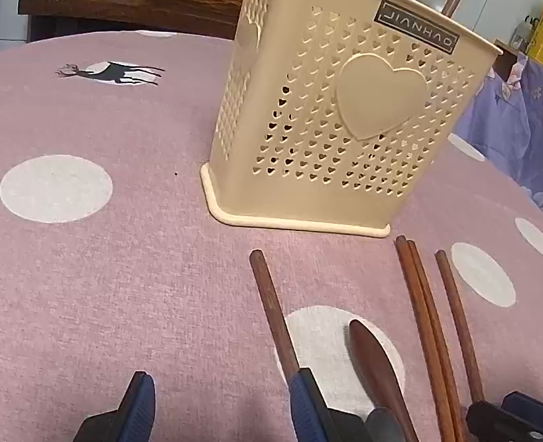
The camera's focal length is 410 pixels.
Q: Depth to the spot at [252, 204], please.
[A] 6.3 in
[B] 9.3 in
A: B
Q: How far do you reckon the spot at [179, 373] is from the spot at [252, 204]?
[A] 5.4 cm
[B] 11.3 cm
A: B
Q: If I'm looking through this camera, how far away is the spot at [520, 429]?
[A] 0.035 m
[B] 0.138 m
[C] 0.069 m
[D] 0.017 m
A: B
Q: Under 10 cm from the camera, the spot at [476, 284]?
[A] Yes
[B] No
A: B
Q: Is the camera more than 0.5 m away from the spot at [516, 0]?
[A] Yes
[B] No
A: A
